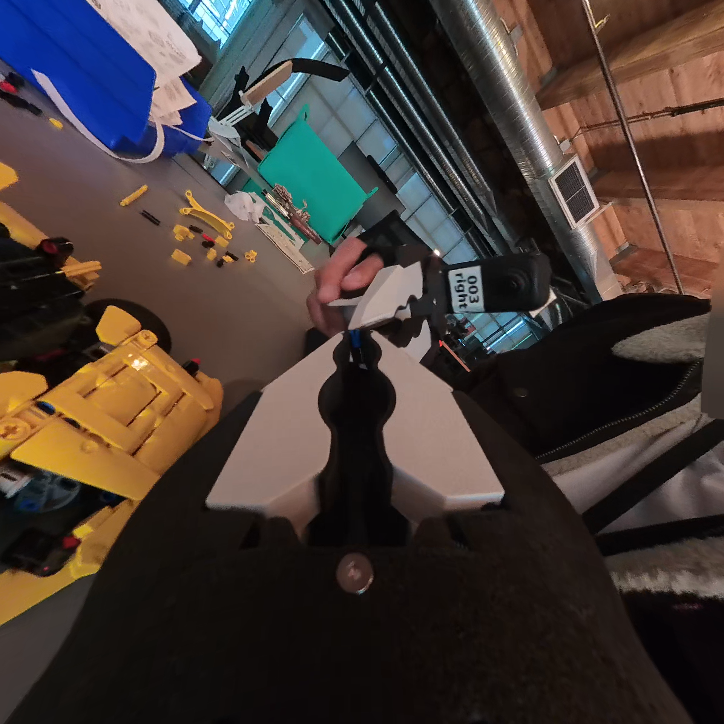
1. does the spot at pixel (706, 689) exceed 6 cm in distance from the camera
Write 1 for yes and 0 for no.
1
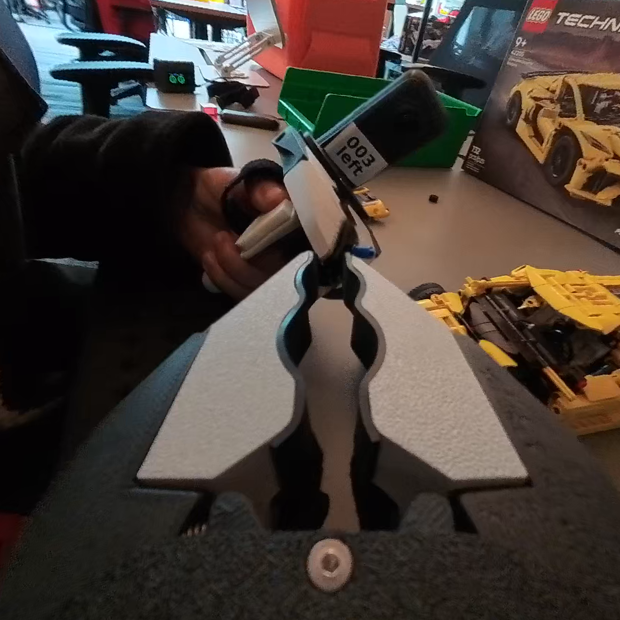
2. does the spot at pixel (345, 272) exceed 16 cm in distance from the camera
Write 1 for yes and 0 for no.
0
